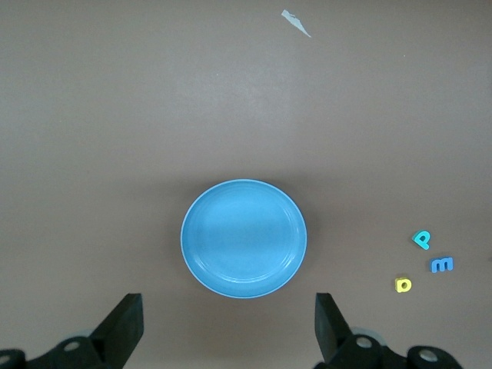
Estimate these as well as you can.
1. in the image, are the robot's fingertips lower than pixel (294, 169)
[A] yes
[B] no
[A] yes
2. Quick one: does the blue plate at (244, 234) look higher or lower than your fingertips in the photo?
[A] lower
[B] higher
[B] higher
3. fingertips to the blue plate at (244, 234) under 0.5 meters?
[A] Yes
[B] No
[A] Yes
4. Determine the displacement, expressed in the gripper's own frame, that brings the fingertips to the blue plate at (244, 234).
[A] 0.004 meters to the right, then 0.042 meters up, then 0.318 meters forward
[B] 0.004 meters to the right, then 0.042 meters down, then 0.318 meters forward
[B] 0.004 meters to the right, then 0.042 meters down, then 0.318 meters forward
